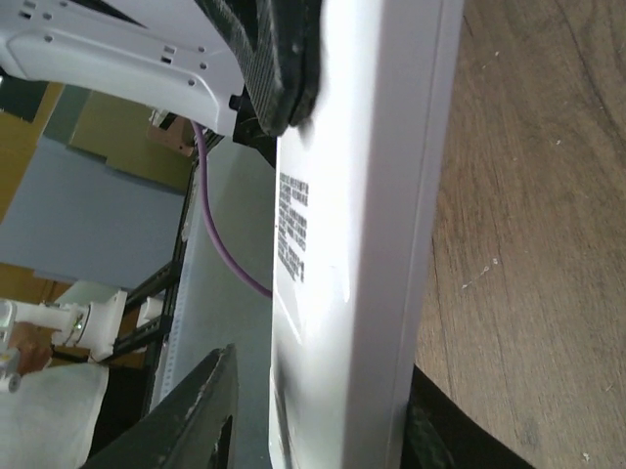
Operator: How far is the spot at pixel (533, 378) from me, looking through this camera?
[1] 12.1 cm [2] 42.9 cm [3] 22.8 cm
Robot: [3] 22.8 cm
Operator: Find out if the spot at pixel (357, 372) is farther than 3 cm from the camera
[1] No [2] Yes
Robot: [2] Yes
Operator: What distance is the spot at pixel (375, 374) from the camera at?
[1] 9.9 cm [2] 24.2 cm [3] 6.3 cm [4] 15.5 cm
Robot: [3] 6.3 cm
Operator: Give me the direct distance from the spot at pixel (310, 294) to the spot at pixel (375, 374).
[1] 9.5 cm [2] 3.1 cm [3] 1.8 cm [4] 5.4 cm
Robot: [3] 1.8 cm
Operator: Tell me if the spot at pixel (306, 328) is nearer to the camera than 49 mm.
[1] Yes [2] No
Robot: [2] No
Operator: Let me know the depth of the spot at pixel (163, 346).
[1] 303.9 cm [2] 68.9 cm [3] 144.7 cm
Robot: [2] 68.9 cm
